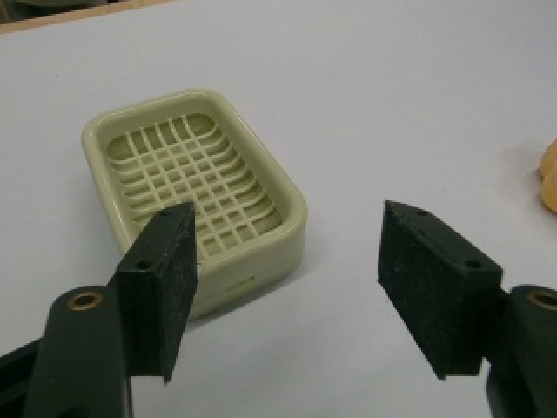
distance from camera to the soap dish @ (195,190) in mm? Return JSON. -> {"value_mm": 195}
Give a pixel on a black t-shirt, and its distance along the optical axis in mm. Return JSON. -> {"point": null, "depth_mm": null}
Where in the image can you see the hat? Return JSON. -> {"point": null}
Between the surface at (148,323) and the surface at (507,201), what's closest to the camera? Return JSON. -> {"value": "surface at (148,323)"}
Is the camera closer to the surface at (120,370) than to the thin slotted grid? Return JSON. -> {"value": true}
